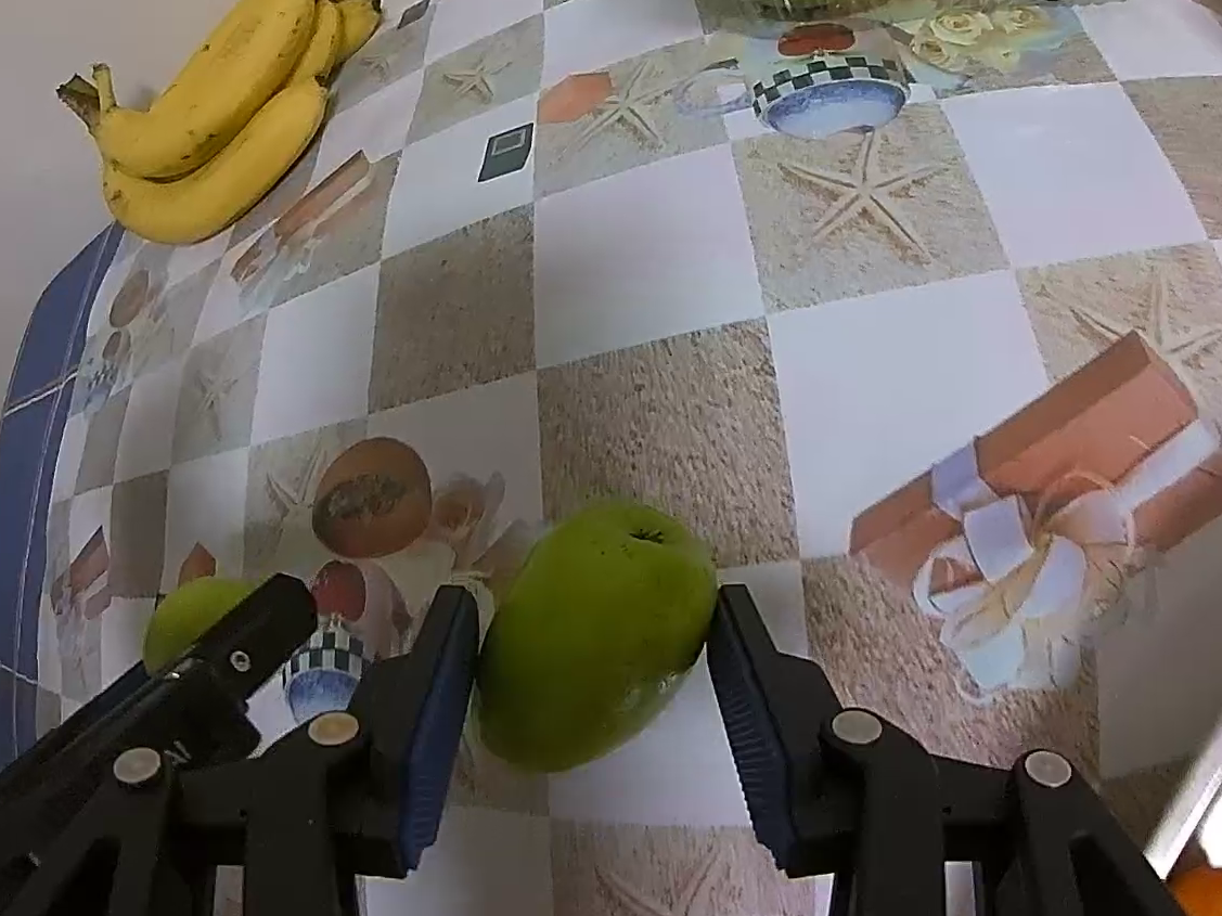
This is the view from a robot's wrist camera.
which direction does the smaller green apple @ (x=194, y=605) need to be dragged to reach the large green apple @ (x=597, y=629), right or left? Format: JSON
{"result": "right"}

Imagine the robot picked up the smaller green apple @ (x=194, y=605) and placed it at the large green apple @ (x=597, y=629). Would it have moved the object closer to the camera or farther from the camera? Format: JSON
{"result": "closer"}

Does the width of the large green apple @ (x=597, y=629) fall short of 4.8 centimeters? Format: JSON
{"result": true}

